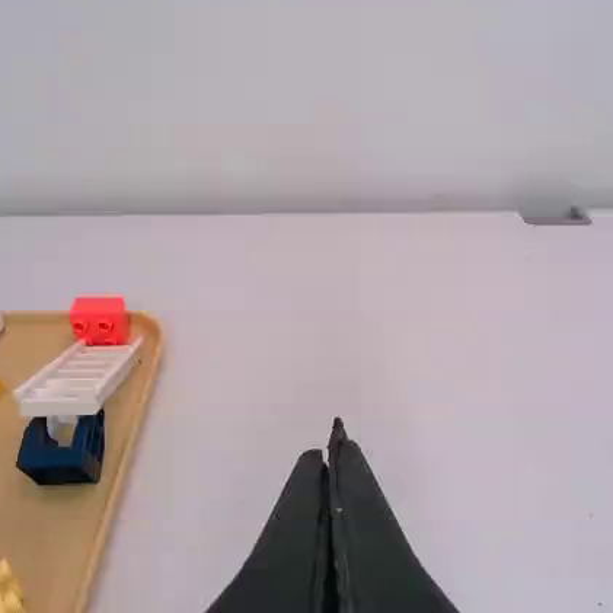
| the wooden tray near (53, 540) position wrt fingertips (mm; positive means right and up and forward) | [-135, -168, +119] |
